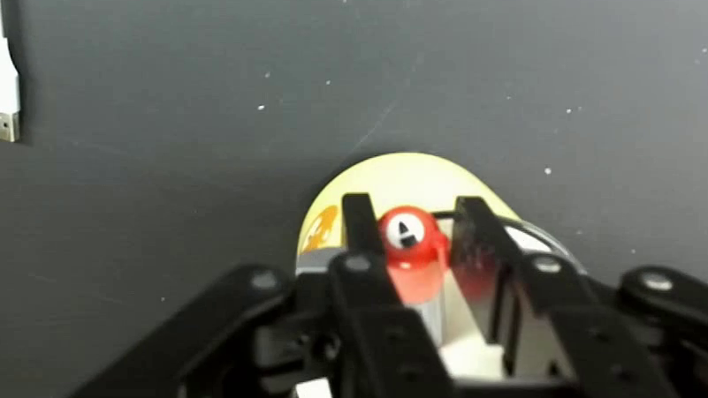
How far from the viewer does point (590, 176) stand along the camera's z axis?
0.930 feet

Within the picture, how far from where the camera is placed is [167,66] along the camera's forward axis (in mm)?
251

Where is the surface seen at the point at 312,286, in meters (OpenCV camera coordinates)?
(-0.008, 0.017, 0.128)

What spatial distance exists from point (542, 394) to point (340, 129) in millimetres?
180

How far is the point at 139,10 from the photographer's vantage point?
0.242m

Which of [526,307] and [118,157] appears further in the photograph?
[118,157]

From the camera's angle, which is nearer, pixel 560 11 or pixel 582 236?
pixel 560 11

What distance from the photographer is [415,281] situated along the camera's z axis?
0.170 metres

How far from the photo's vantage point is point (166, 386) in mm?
92

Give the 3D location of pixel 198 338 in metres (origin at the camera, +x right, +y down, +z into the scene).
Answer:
(-0.025, 0.022, 0.103)

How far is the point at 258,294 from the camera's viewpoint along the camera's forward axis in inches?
4.59

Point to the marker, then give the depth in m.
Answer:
(411, 239), 0.166 m

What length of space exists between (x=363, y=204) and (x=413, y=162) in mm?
107

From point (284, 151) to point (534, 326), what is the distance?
0.542 ft

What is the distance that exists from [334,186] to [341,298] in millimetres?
153

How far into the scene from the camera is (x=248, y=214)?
0.276m

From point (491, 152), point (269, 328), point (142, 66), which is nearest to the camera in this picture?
point (269, 328)

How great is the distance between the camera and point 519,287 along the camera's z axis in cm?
13.3
